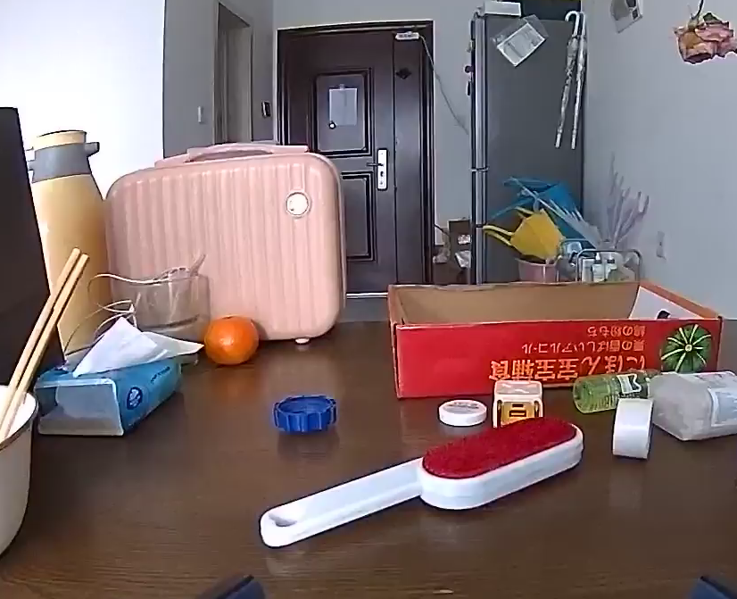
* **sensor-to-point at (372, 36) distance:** 486 cm
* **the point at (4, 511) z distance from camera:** 35 cm
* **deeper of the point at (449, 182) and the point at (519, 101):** the point at (449, 182)
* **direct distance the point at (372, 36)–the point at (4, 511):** 499 cm
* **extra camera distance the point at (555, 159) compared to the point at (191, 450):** 275 cm
